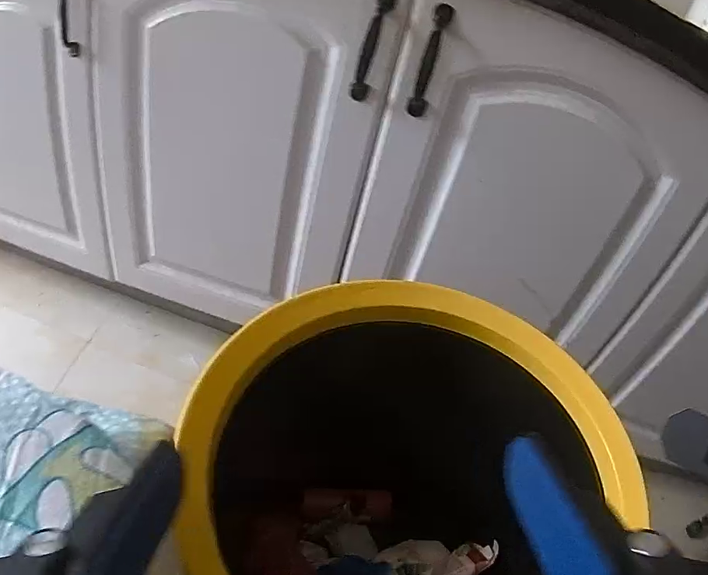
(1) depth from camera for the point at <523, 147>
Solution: Roughly 19.0 inches.
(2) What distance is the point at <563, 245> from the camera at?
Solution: Its depth is about 21.5 inches.
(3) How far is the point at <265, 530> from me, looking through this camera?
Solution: It's roughly 14.2 inches from the lens.
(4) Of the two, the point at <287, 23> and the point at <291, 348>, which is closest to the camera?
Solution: Going with the point at <291, 348>.
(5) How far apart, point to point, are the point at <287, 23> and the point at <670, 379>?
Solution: Around 28.7 inches.
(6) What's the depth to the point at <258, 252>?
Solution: I'd say 26.6 inches.
